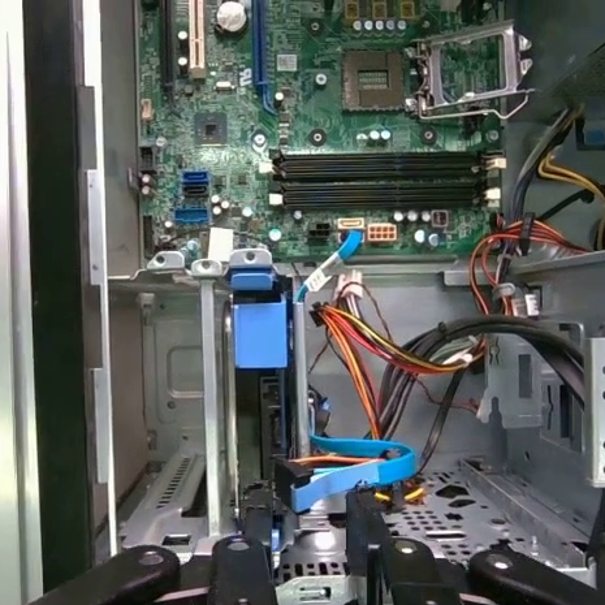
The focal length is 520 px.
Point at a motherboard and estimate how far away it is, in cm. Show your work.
Pixel: (285, 135)
Edges: (139, 130), (500, 130)
Apparent size = 500 − 139 = 361 px
Real size ≈ 24.8 cm
Depth = focal length × real size / apparent size = 520 × 24.8 / 361 = 35.7 cm
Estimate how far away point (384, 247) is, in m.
0.356
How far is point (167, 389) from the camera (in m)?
0.371
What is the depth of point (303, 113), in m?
0.354
